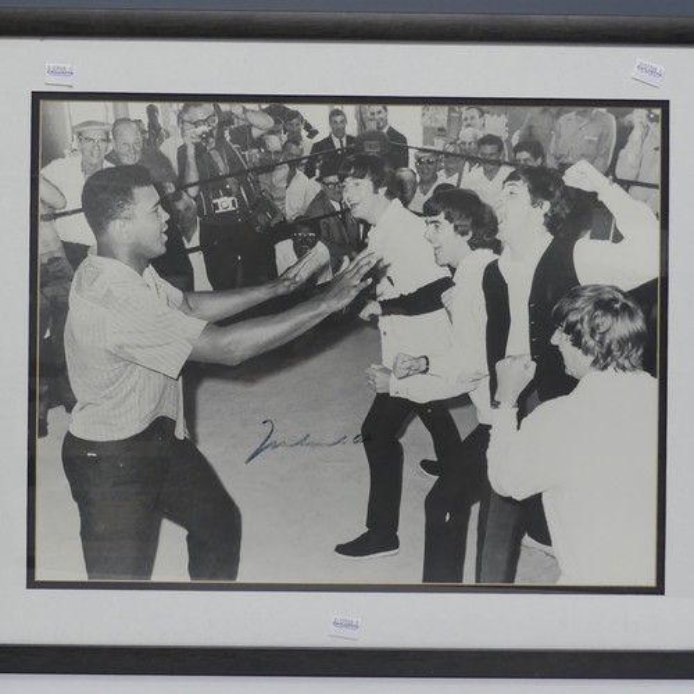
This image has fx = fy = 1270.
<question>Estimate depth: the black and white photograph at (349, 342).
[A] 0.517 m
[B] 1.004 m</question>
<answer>[B]</answer>
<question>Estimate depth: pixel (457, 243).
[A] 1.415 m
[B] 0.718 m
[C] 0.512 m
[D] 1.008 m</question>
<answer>[D]</answer>
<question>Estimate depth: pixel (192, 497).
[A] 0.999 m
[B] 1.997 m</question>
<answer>[A]</answer>
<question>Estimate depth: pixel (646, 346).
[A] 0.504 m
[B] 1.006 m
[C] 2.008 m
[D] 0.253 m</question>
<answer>[B]</answer>
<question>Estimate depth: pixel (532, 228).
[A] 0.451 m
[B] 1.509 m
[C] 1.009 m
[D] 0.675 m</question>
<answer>[C]</answer>
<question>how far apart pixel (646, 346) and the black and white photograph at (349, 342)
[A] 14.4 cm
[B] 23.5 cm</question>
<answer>[B]</answer>
